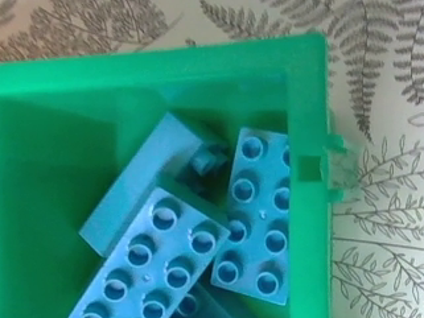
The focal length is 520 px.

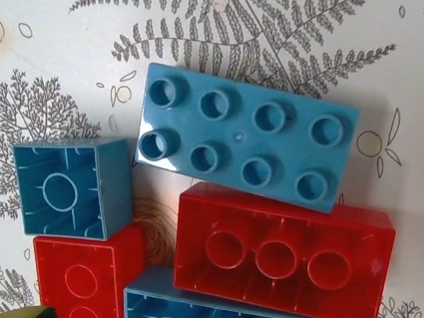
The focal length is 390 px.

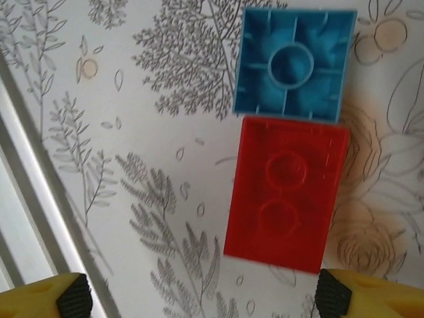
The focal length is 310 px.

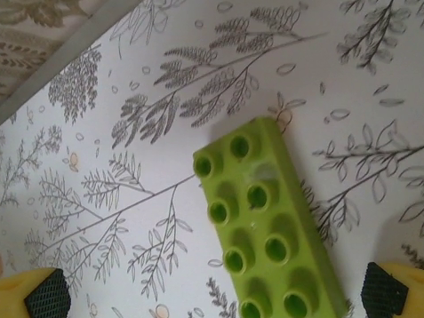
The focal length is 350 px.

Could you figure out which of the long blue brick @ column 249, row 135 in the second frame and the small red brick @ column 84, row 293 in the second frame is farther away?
small red brick
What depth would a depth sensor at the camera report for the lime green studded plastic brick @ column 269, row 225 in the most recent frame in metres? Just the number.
0.107
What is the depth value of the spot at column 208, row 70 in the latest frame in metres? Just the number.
0.133
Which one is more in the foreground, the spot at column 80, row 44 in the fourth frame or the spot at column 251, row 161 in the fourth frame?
spot at column 251, row 161 in the fourth frame
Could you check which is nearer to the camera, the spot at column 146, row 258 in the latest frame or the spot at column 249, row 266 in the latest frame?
spot at column 249, row 266 in the latest frame
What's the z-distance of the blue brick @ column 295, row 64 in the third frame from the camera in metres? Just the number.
0.098
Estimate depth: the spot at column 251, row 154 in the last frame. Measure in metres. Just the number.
0.105
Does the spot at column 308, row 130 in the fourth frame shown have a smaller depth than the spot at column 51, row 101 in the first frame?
yes
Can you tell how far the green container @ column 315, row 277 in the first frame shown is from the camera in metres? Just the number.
0.131
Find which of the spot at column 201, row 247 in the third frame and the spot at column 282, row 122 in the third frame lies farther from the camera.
spot at column 201, row 247 in the third frame
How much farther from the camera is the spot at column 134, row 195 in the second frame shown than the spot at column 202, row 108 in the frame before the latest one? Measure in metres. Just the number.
0.028
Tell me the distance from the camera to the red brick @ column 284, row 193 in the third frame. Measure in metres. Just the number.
0.100
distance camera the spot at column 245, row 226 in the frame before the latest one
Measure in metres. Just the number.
0.103
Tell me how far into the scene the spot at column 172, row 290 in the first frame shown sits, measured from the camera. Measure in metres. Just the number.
0.186
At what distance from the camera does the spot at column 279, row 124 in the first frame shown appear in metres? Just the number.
0.202
